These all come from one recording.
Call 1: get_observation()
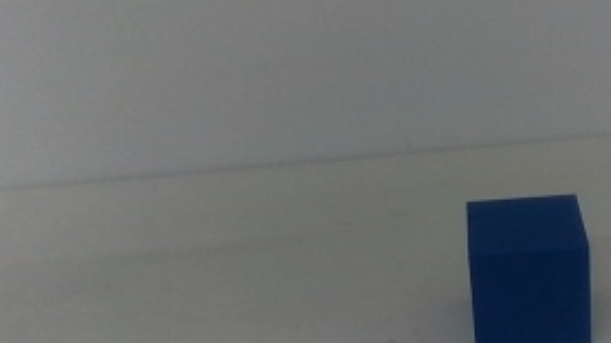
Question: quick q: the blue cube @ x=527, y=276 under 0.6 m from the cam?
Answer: Yep.

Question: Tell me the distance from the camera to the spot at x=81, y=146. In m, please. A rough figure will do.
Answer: Approximately 0.69 m.

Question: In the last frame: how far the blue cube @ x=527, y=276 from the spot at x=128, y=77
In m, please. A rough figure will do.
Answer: Approximately 0.34 m.

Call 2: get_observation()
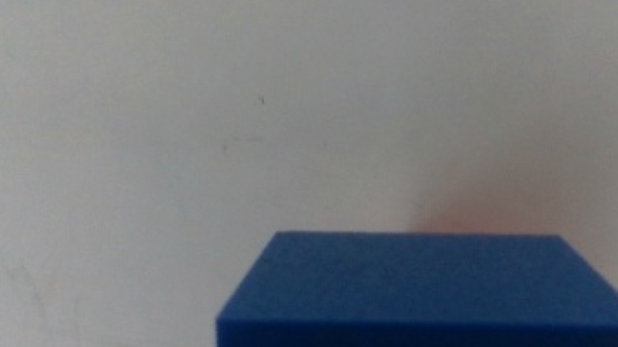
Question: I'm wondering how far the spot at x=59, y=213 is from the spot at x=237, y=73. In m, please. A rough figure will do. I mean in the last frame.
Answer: Approximately 0.07 m.

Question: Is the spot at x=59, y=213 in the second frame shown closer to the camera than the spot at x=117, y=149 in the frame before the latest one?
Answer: Yep.

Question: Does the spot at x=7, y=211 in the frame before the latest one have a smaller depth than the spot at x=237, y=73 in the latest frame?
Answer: Nope.

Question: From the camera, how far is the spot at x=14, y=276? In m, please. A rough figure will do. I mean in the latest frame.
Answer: Approximately 0.26 m.

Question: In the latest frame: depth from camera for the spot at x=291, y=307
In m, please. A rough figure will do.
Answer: Approximately 0.11 m.

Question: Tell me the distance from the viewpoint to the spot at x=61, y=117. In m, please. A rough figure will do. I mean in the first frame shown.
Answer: Approximately 0.68 m.

